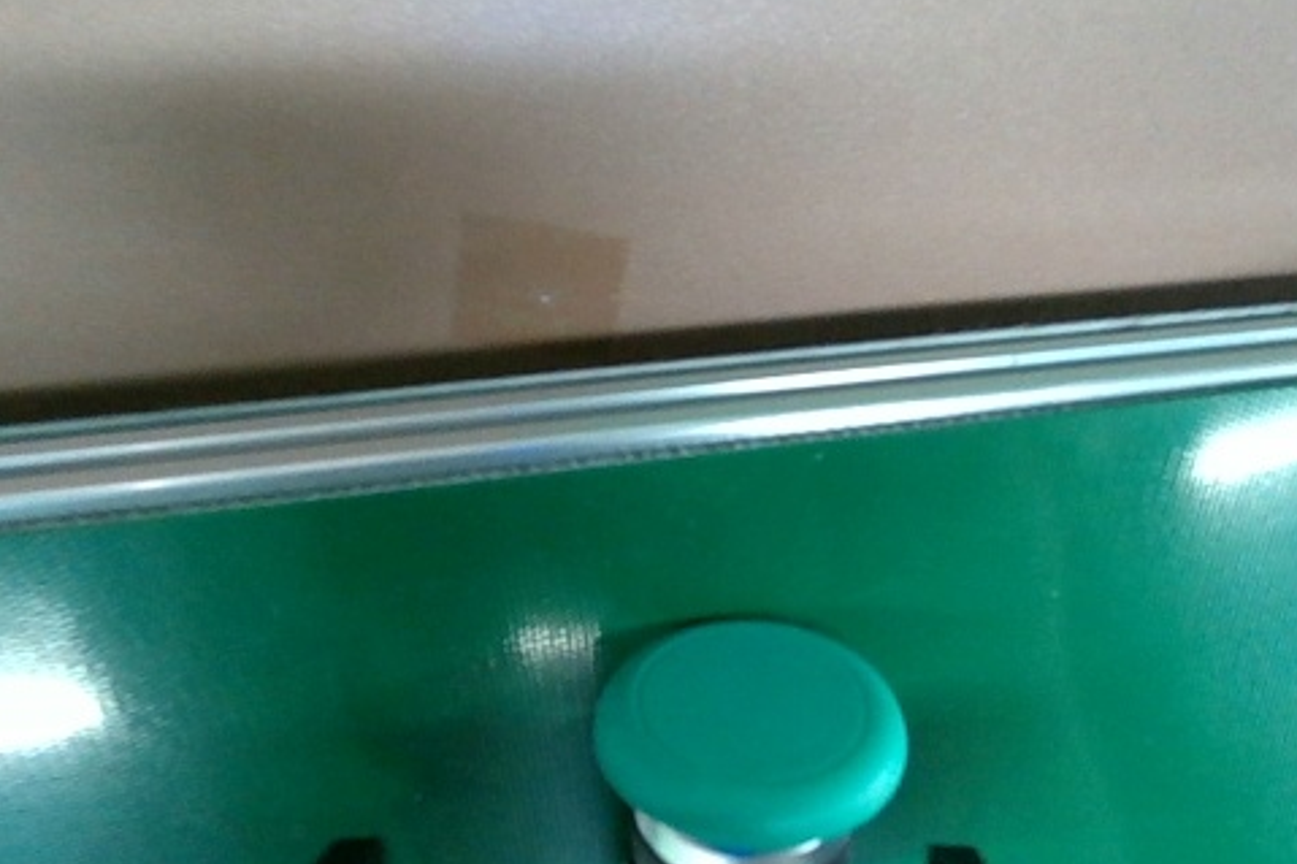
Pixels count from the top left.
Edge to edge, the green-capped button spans 4.1 cm.
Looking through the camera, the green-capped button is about 13.6 cm away.
